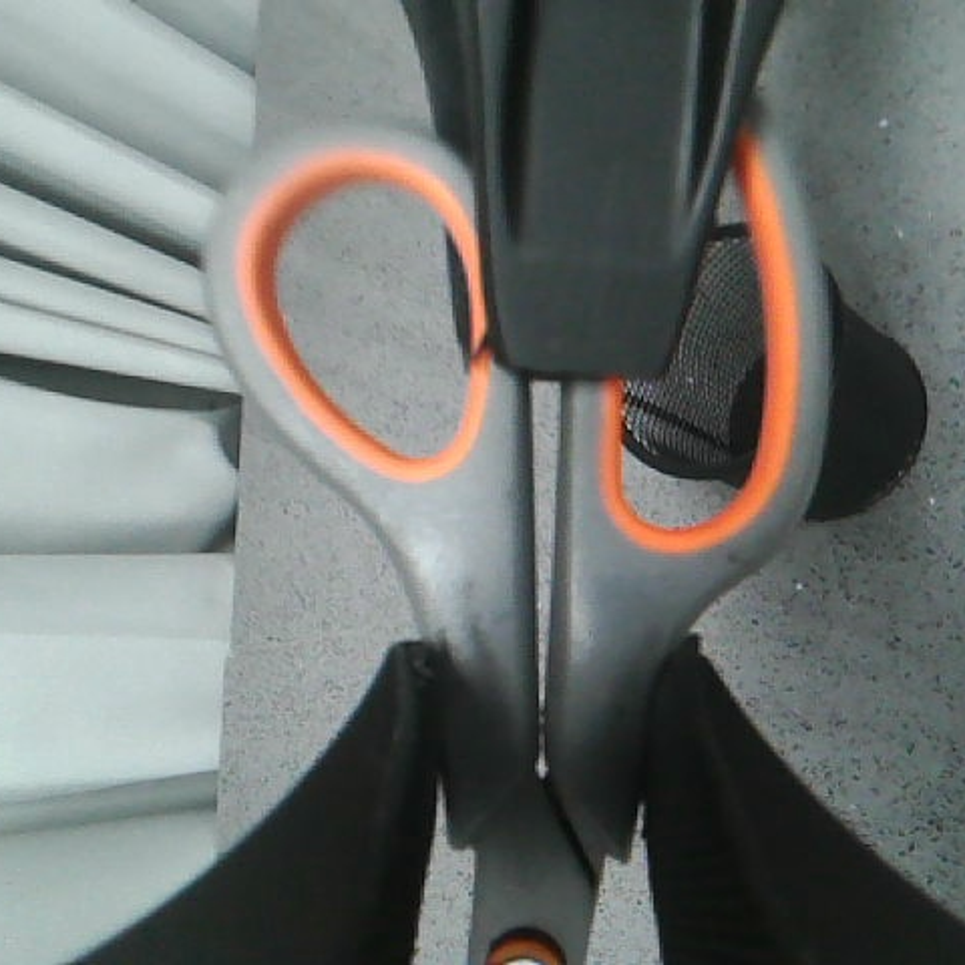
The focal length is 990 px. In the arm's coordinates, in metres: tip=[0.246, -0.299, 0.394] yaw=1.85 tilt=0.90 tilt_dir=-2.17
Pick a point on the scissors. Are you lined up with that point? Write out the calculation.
Scissors: at (511, 541)
Where the gripper would land if lowered vertically: (548, 724)
Offset right in the picture ≈ 0.006 m (measured in the arm's xy plane; from this camera angle, the point appears left of the landing spot)
Offset up in the picture ≈ 0.018 m
Picture right, in the arm's axes = (cos(yaw), sin(yaw)) = (cos(1.85), sin(1.85)) = (-0.276, 0.961)
Picture up, in the arm's axes = (-sin(yaw), cos(yaw)) = (-0.961, -0.276)
Move = offset right × picture right + offset up × picture up = 0.006 × (-0.276, 0.961) + 0.018 × (-0.961, -0.276) = (-0.019, 0.001) m
Goal = tip + move = (0.246, -0.299) + (-0.019, 0.001) = (0.227, -0.298) m
Length of the move = √((-0.019)² + 0.001²) = 0.019 m
Lined up (within 0.02 m)? 0.019 < 0.02, so yes
